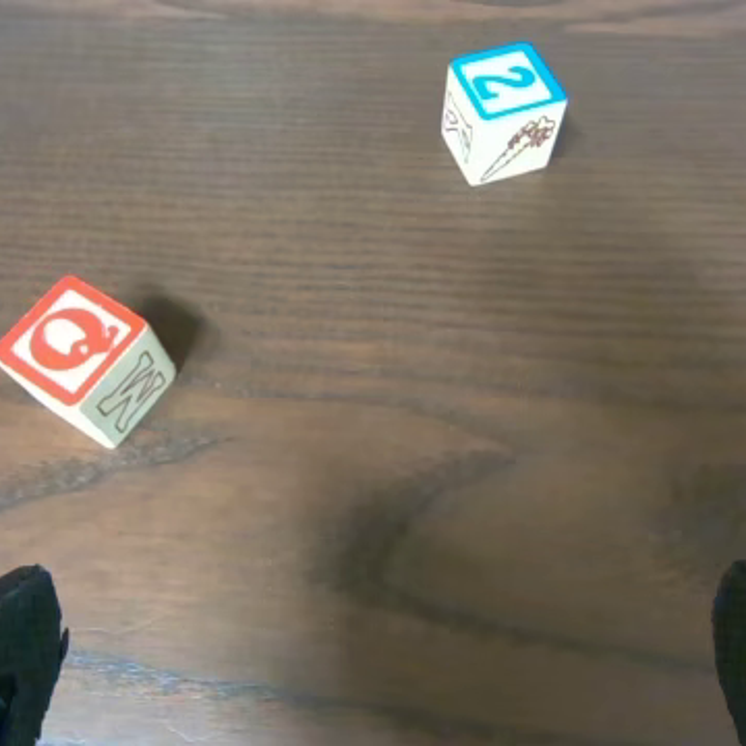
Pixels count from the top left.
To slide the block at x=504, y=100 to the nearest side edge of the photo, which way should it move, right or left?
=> right
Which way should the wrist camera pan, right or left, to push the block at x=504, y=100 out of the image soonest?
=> left
